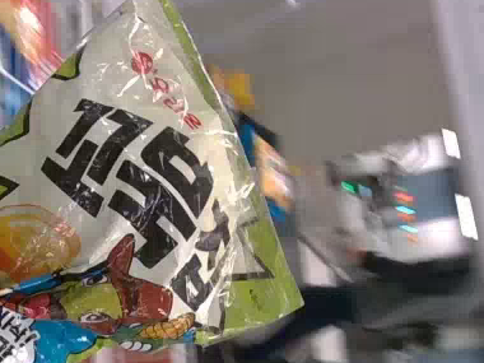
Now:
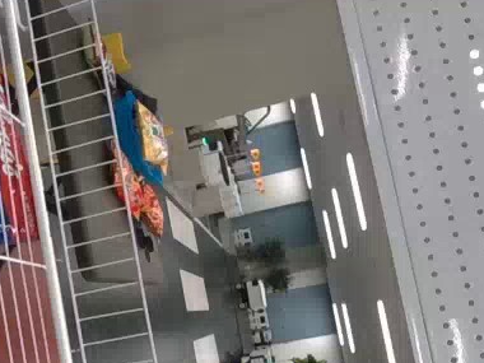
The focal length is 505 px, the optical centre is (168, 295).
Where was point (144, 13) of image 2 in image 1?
[270, 48]
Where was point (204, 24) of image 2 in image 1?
[333, 56]
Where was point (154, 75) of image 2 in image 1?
[280, 111]
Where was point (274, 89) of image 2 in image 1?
[414, 122]
